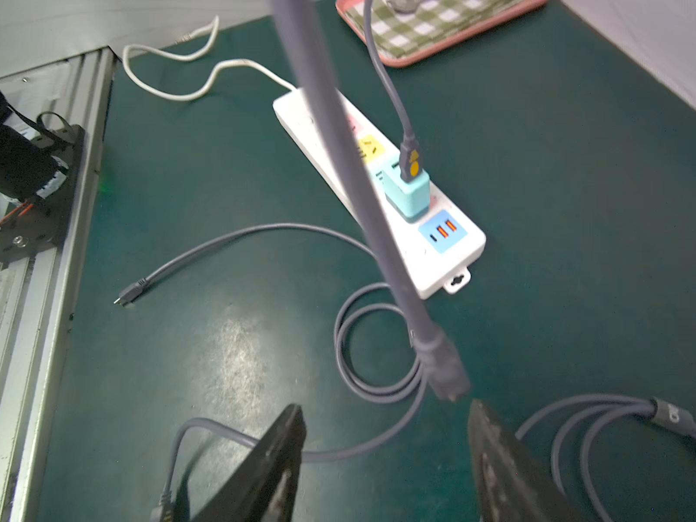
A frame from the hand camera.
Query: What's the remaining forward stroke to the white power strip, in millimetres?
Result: Ignoring sideways offset, the white power strip is ahead of the fingertips along the tool axis by 182 mm.
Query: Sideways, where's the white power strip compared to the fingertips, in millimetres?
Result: The off-center distance of the white power strip from the gripper centerline is 53 mm to the right.
